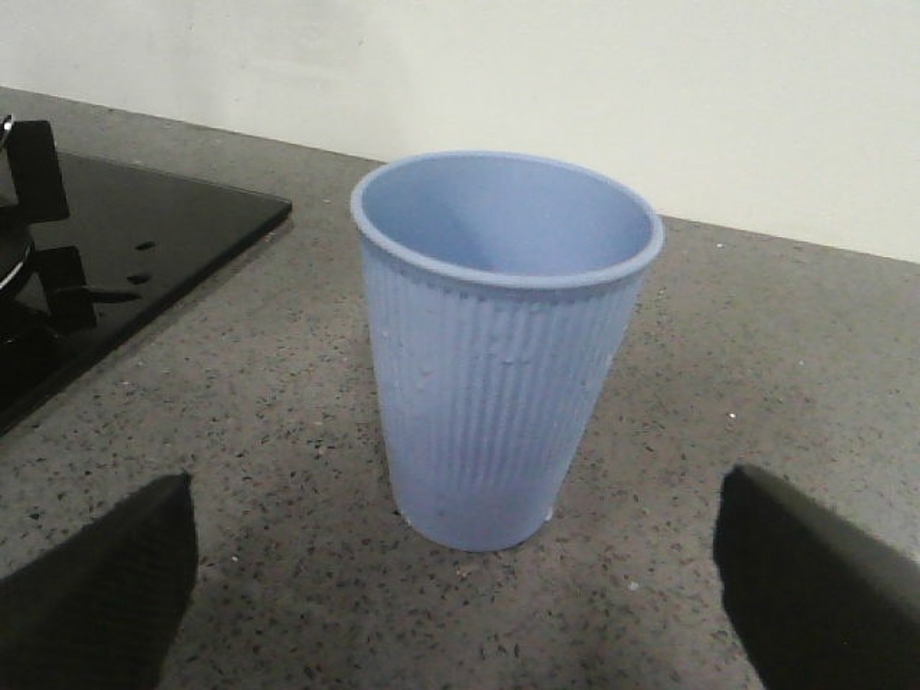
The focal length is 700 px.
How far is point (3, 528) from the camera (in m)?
0.218
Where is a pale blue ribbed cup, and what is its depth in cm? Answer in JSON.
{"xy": [506, 259], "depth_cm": 22.3}
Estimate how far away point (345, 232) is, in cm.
40.6
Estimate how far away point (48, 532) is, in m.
0.218
